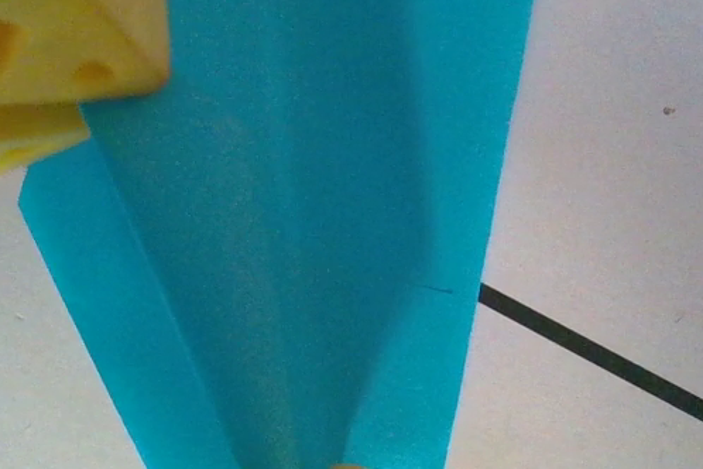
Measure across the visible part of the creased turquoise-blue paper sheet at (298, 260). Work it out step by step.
Actual span ~ 9.6 cm
Edges: (22, 208), (475, 294)
Apparent span = sqrt((475 - 22)**2 + (294 - 208)**2) = 461 px
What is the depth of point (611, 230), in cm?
11.3
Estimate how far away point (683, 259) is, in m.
0.111
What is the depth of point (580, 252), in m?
0.112
